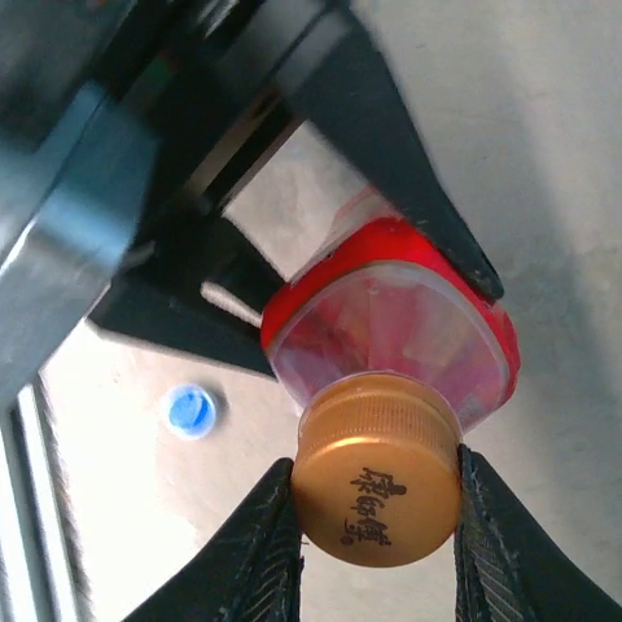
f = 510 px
The distance separating the round orange plastic screw cap near (380, 486) from the fingertips is 1.5 cm.
